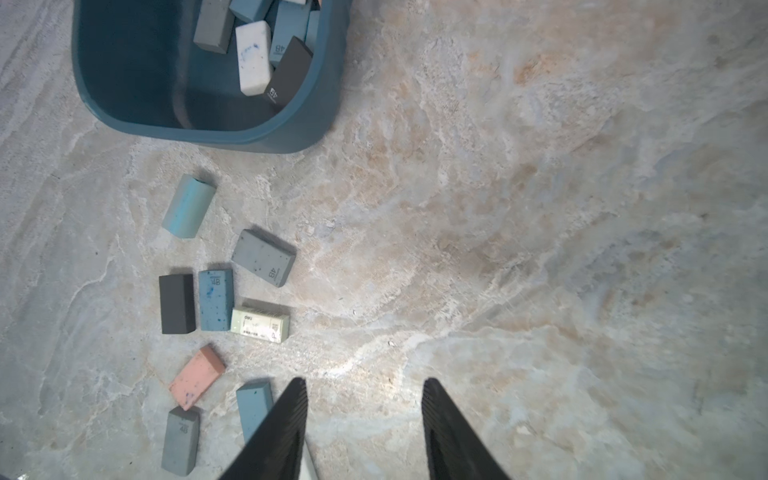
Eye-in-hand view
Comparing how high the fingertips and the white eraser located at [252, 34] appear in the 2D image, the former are lower.
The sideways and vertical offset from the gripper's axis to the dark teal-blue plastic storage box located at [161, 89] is 161 millimeters to the left and 92 millimeters up.
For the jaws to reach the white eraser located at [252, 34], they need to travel 85 millimeters to the left, 125 millimeters up and 176 millimeters forward.
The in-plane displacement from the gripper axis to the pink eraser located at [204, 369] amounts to 129 millimeters to the left and 92 millimeters down.
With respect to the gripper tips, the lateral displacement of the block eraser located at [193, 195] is 136 millimeters to the left.
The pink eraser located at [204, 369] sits 179 millimeters from the gripper's fingertips.
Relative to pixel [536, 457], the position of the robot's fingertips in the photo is higher.
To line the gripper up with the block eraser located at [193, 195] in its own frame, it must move 23 millimeters up.
